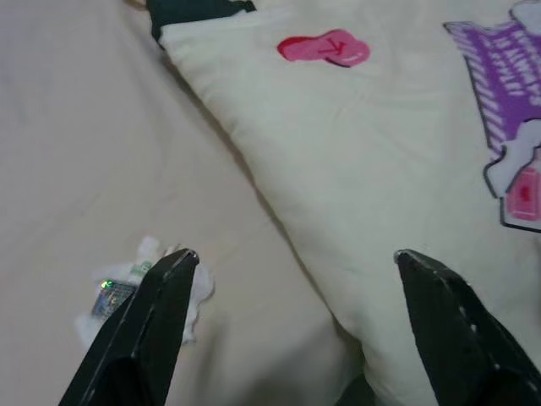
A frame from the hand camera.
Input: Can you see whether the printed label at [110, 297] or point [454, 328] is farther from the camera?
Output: the printed label at [110, 297]
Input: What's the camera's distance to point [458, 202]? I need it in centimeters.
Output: 20.8 cm
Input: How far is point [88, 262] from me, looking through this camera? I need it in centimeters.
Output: 24.3 cm
